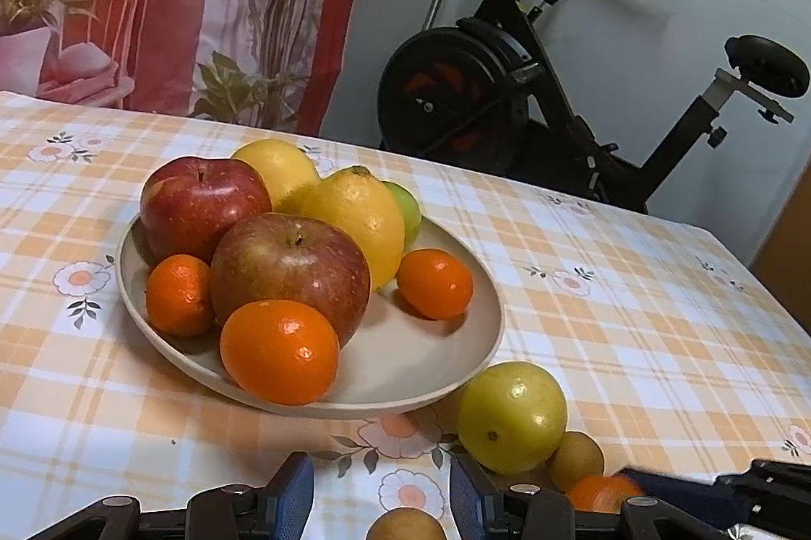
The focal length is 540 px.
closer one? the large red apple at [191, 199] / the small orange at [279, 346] small orange
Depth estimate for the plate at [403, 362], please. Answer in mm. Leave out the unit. 260
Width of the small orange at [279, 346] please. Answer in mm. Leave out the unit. 40
